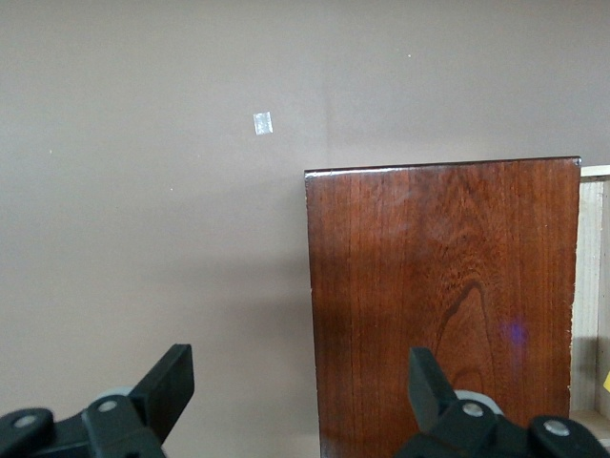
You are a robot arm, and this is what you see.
lens-to-pixel (355, 292) distance (cm):
35.4
pixel (122, 76) depth value (cm):
53.0
camera depth of pixel (53, 399) (cm):
59.8
pixel (262, 202) vs pixel (500, 210) nearer:
pixel (500, 210)
